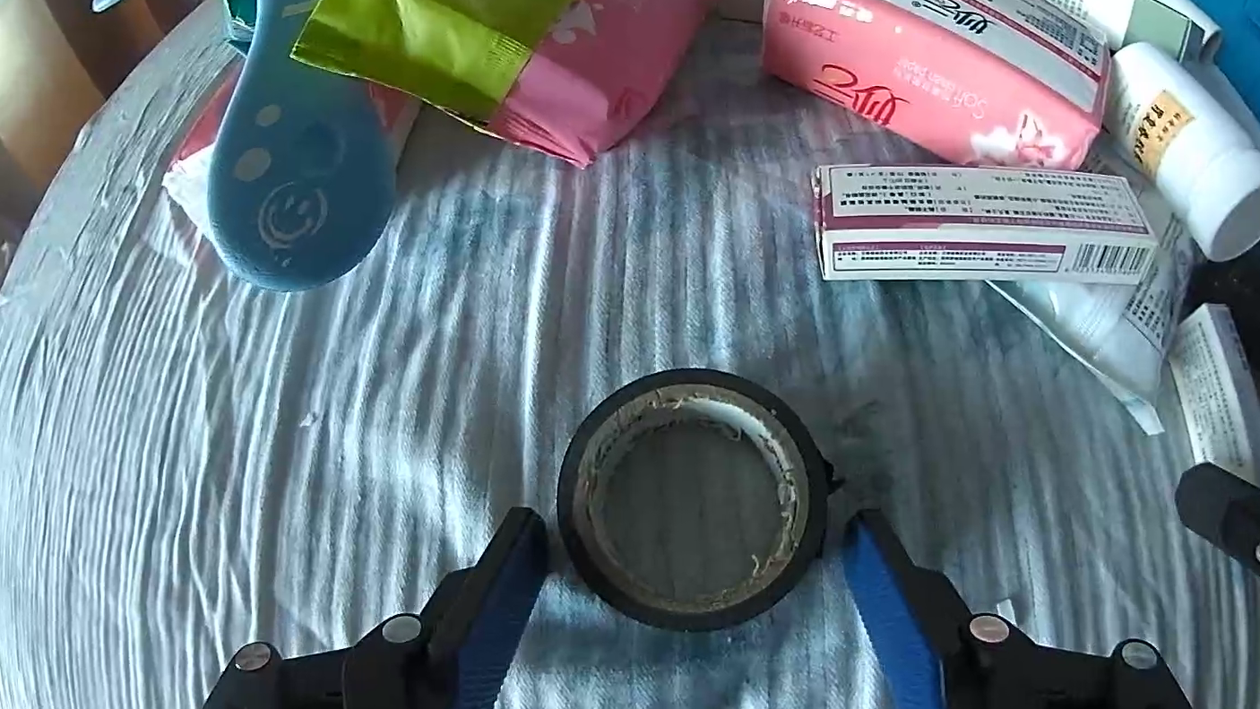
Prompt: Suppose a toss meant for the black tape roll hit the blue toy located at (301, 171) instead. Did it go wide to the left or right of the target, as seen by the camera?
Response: left

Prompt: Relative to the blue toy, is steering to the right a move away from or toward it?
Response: away from

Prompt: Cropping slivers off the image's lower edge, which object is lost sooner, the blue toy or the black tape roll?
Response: the black tape roll

